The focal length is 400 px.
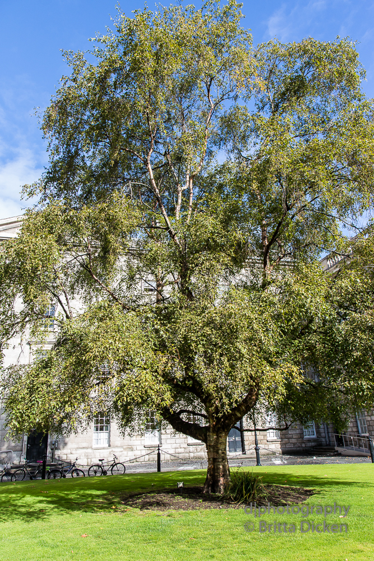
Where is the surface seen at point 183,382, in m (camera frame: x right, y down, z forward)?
(-0.11, 2.80, 10.98)

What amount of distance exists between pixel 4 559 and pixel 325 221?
1068 cm

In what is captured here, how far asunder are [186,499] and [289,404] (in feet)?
13.3

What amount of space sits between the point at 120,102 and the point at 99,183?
8.21 ft

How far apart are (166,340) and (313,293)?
3.59m

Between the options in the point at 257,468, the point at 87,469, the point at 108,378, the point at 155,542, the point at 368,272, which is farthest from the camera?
the point at 87,469

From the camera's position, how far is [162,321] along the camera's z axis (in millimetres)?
10078

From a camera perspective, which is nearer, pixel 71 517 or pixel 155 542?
pixel 155 542

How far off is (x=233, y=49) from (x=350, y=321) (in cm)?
919

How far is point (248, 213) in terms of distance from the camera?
37.7 feet

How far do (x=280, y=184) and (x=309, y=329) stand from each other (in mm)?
3993

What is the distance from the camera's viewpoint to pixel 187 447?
2492cm

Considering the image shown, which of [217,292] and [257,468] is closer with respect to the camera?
[217,292]

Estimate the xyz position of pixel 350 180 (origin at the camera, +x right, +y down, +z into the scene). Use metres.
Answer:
(4.46, -2.71, 10.94)

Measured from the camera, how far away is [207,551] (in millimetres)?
6355

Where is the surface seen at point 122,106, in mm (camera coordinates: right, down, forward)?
(-1897, -5106, 11820)

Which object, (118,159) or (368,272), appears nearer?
(368,272)

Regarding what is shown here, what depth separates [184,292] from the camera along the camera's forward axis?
10.7 metres

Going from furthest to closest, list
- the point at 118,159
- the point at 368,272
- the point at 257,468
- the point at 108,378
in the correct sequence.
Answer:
the point at 257,468 > the point at 118,159 > the point at 368,272 > the point at 108,378

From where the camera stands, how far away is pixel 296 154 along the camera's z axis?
1041 cm

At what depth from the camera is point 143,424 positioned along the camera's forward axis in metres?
10.9

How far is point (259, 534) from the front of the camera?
7.07m

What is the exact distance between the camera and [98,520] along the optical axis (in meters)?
8.69
